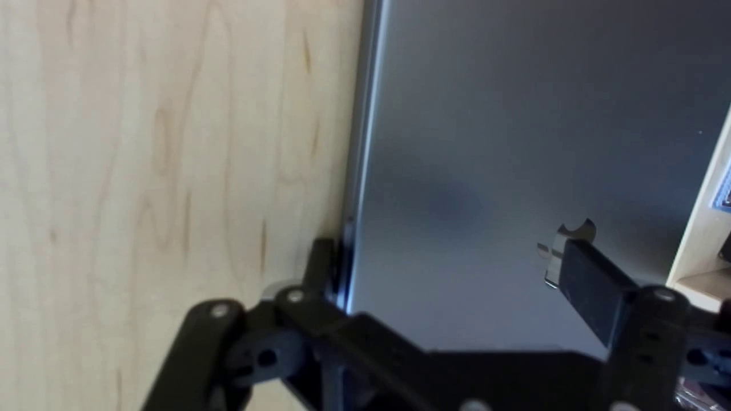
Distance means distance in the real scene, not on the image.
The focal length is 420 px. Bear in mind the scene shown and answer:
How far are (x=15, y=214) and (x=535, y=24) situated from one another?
182 millimetres

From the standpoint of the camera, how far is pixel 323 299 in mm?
116

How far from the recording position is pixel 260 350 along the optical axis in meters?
0.113

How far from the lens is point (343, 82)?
5.49 inches

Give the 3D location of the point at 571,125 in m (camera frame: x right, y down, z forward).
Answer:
(0.094, -0.038, 0.195)

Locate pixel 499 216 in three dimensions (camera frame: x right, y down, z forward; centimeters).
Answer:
(6.0, 0.4, 19.2)

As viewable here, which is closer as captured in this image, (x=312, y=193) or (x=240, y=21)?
(x=240, y=21)

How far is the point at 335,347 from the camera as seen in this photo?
91 mm

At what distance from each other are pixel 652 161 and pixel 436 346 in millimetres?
160

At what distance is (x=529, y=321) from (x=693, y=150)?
0.144 metres

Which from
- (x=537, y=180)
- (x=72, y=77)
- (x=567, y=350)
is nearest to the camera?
(x=72, y=77)

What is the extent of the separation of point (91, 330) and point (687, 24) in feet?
0.941

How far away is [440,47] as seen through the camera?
149mm

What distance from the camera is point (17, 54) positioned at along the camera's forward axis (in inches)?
3.81

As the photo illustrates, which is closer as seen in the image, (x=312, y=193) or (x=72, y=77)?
(x=72, y=77)

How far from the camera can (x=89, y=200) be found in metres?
0.113

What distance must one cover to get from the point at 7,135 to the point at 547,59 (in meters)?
0.183

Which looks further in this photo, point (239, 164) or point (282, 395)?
point (282, 395)

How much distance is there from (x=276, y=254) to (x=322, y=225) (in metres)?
0.019

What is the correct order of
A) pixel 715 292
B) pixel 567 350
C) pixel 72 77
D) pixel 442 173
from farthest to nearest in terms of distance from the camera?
pixel 715 292
pixel 567 350
pixel 442 173
pixel 72 77

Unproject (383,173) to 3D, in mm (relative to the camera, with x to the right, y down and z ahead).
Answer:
(6, -12, 155)

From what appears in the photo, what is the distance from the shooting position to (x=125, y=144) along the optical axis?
11.4 centimetres

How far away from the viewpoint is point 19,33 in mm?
96
